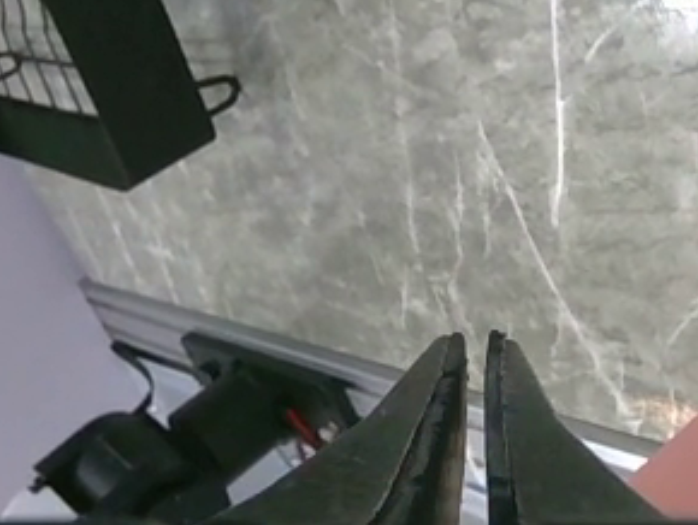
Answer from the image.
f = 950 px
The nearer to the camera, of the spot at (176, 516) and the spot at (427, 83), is the spot at (427, 83).
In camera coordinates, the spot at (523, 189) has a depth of 35.3 cm.
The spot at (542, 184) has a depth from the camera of 34.3 cm.
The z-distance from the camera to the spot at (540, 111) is 32.2 cm.
